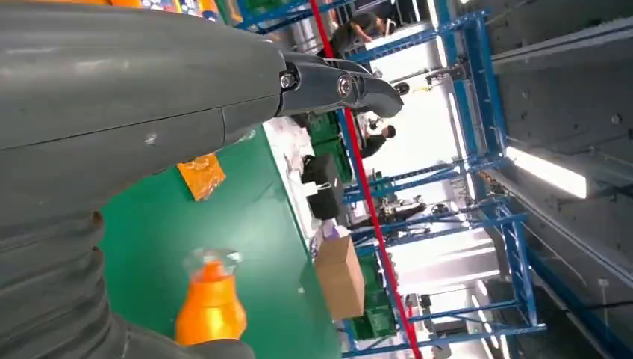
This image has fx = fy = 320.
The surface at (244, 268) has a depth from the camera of 65.5 centimeters.
